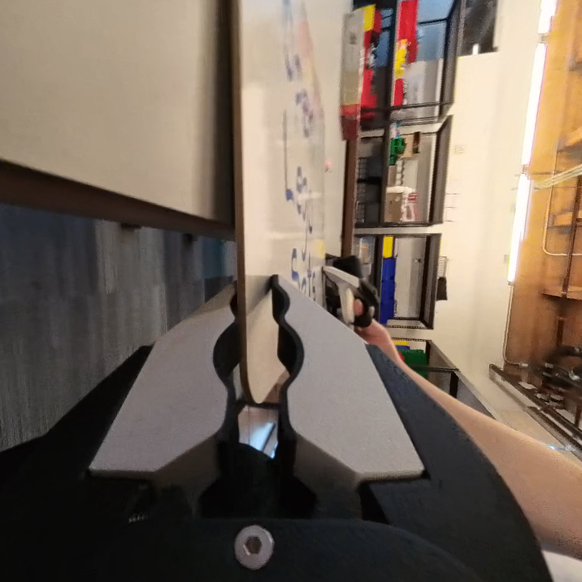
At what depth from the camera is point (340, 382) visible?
3.28 inches

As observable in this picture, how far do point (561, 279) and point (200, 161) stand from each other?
18.918 feet

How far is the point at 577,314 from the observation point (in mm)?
4459

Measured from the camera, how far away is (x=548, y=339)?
15.779 ft

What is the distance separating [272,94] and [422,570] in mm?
160

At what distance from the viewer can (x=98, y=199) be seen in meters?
0.065

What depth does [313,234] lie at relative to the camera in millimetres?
284

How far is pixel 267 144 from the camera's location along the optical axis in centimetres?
13.9

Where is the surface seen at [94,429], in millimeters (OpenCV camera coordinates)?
(-42, 30, 67)

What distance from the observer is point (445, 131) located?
4313 millimetres

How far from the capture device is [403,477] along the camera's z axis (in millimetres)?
63

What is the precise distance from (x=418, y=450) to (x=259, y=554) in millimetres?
36

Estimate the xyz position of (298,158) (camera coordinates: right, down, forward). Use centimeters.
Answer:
(0.3, -7.8, 20.7)

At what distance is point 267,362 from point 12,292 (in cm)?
91.2

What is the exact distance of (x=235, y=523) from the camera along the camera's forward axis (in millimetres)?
50

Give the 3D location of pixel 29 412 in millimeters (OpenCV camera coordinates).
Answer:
(-682, 317, 801)
